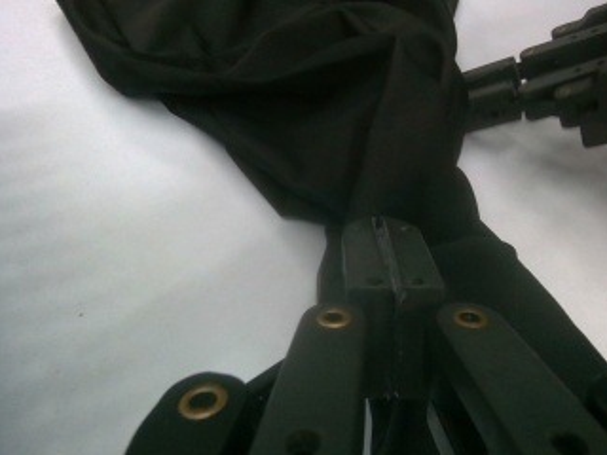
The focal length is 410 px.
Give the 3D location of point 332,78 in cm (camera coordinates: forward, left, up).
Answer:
(21.2, -1.5, 7.7)

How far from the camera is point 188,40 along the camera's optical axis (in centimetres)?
26.1

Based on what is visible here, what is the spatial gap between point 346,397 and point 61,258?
160mm

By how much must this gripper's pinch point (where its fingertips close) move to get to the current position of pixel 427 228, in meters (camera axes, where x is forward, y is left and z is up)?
(0.062, -0.035, 0.007)

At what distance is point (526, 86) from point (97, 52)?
0.243 meters

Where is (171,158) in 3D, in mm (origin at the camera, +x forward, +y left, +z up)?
(214, 66, 35)

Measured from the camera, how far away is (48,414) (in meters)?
0.142

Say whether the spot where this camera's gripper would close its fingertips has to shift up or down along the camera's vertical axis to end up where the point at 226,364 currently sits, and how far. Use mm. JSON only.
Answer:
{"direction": "down", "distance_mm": 43}

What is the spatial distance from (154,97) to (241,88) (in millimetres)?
57

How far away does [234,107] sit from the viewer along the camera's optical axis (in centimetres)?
21.8

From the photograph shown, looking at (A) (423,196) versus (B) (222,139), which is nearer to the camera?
(A) (423,196)

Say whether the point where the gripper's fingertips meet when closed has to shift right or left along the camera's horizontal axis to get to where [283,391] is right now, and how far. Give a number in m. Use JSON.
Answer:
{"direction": "left", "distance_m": 0.022}

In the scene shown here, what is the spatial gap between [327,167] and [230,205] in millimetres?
50

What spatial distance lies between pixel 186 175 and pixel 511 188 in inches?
6.91

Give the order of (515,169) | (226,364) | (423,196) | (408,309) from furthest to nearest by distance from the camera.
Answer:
(515,169) > (423,196) > (226,364) > (408,309)

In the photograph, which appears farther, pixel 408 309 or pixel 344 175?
pixel 344 175

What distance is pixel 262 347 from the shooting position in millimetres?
160

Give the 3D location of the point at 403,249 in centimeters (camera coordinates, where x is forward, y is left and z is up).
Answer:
(9.4, -2.3, -0.5)

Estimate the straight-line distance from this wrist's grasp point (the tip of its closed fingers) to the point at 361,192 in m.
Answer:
0.062

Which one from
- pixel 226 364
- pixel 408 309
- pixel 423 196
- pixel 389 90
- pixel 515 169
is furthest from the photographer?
pixel 515 169

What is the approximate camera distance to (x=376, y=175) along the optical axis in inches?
6.84

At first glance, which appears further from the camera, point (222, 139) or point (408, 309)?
point (222, 139)

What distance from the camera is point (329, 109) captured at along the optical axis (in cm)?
20.6

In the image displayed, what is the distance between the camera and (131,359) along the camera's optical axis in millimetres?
154

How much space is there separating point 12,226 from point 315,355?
17.3 cm

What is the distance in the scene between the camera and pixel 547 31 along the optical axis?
338 millimetres

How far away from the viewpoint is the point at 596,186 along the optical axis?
0.231m
